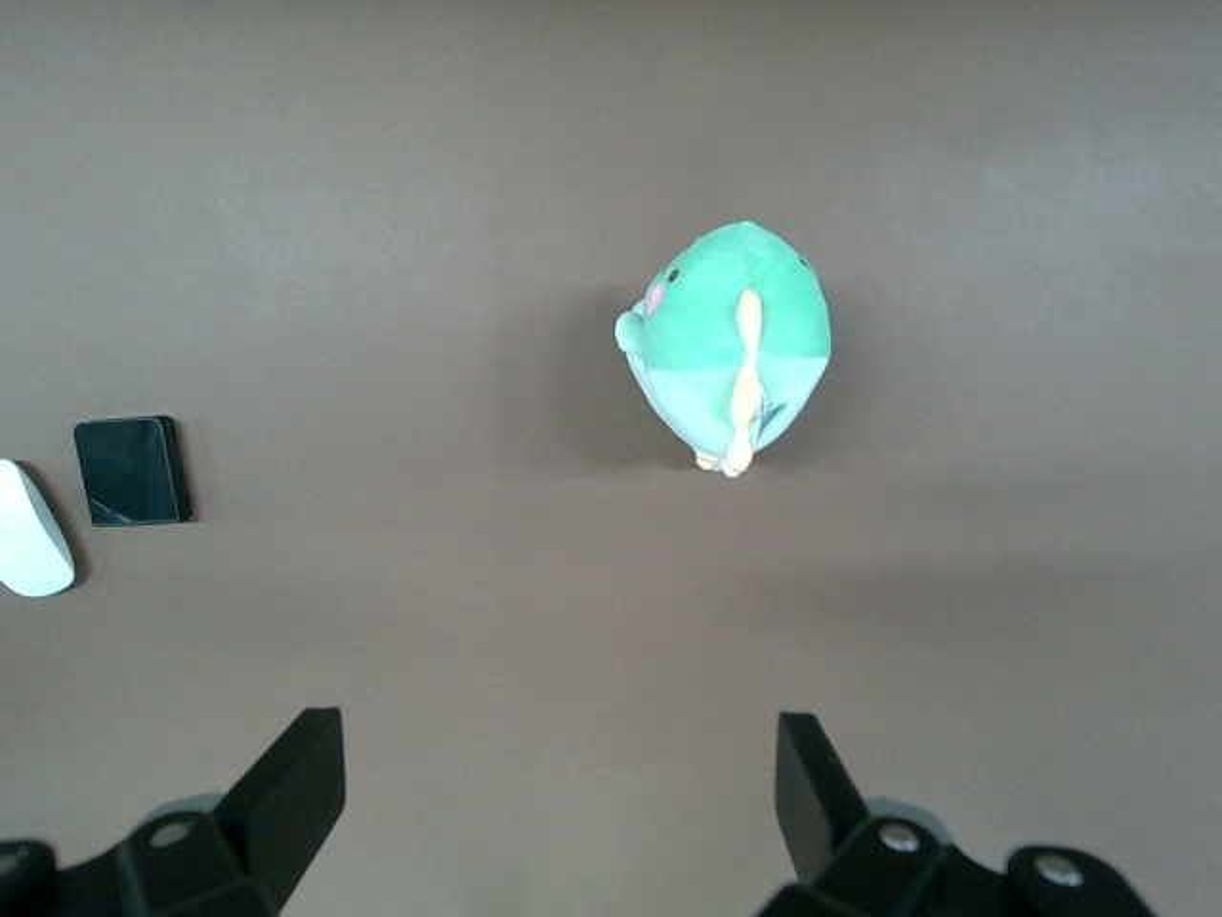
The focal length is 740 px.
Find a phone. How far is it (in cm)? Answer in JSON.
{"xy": [130, 470], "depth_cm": 57.3}
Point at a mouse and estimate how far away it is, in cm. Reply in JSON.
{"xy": [33, 530], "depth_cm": 58.5}
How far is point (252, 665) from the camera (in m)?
0.61
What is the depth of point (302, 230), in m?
0.55
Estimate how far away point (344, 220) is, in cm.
54.4
